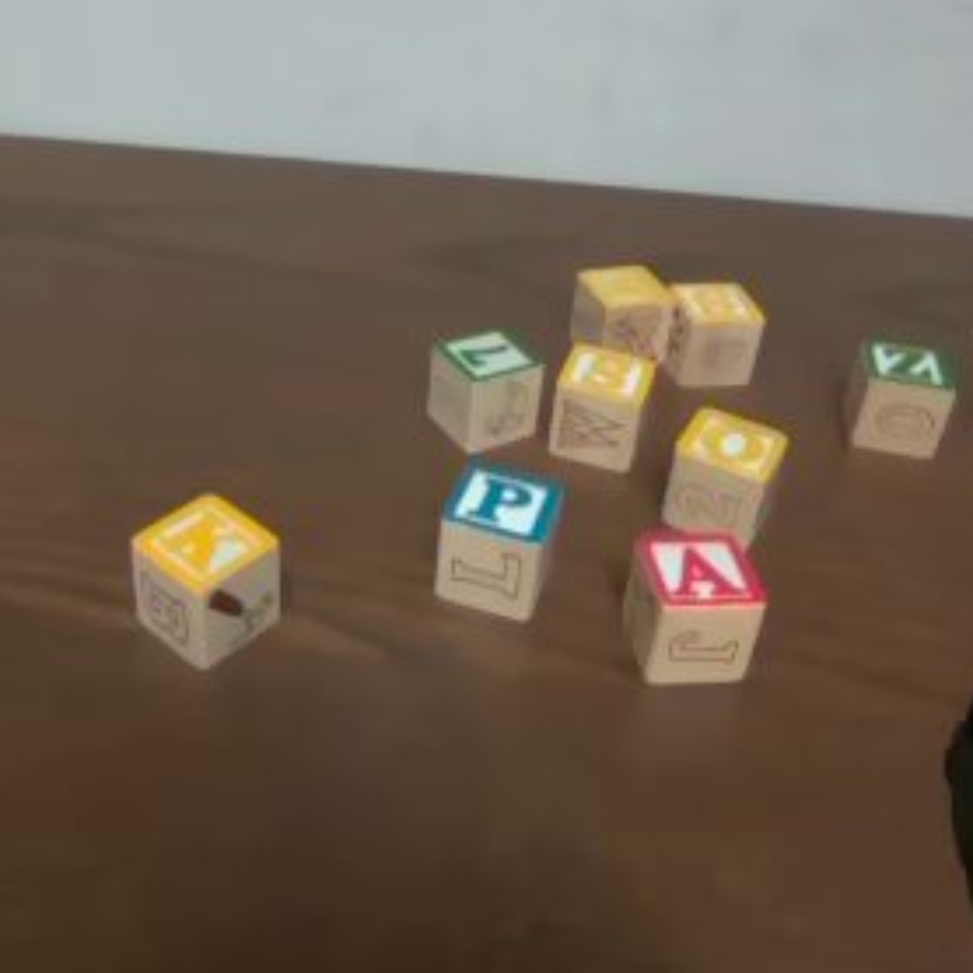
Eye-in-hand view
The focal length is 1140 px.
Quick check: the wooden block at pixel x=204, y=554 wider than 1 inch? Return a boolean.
True
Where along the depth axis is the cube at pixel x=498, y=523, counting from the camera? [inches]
12.8 inches.
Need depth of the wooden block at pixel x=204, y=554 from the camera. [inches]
12.1 inches.
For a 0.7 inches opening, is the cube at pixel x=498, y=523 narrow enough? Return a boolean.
False
